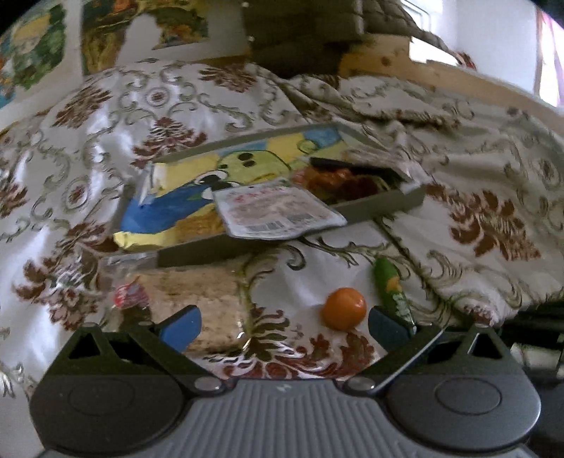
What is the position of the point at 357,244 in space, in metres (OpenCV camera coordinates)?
(0.073, 0.000, 0.259)

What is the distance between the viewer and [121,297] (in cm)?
16.6

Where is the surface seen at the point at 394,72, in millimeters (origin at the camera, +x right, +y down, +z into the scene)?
(276, -437, 516)

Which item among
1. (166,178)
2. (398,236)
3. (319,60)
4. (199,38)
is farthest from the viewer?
(199,38)

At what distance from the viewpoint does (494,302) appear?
0.170 meters

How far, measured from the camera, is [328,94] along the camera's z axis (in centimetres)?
54.5

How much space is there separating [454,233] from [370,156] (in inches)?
5.74

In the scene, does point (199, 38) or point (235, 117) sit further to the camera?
point (199, 38)

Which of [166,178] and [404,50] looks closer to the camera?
[166,178]

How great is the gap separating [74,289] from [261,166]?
0.311 meters

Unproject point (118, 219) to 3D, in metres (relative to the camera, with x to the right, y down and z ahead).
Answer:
(-0.214, -0.032, 0.287)

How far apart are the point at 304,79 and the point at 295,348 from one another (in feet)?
2.239

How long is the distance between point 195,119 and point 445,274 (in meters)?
0.527

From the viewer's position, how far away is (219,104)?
1.713 feet

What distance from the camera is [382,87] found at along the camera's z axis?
0.496 m

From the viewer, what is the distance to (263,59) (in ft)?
2.335

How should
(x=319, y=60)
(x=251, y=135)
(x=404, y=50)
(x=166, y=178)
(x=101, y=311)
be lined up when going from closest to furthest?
(x=101, y=311), (x=166, y=178), (x=251, y=135), (x=404, y=50), (x=319, y=60)

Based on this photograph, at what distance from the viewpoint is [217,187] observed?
358mm

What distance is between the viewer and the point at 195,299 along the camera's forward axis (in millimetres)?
194

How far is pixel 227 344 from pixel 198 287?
5.3 centimetres

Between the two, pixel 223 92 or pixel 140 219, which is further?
pixel 223 92

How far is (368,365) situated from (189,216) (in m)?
0.259

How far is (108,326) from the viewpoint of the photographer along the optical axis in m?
0.162
